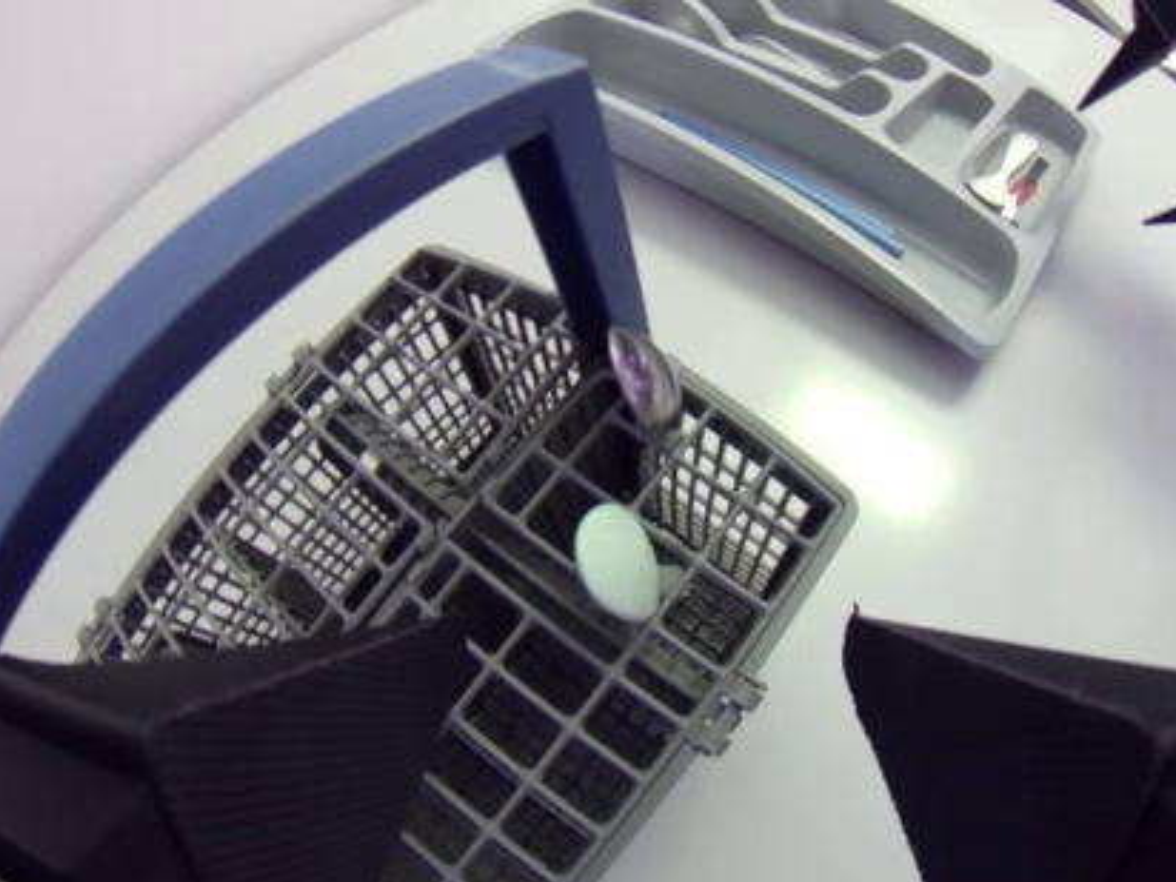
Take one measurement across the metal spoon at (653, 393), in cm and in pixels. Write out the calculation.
Actual size ≈ 2.2 cm
Opposite edges: (631, 329), (665, 429)
Size in pixels = √((665 − 631)² + (429 − 329)²) = 106 px
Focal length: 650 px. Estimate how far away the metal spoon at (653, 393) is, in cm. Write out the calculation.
Distance = focal length × actual size ÷ size in pixels = 650 × 2.2 ÷ 106 = 13.5 cm
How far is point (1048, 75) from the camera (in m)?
0.439
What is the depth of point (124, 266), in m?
0.370
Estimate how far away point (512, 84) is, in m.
0.076
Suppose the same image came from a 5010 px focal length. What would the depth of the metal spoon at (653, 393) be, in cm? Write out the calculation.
Distance = focal length × actual size ÷ size in pixels = 5010 × 2.2 ÷ 106 = 104.0 cm
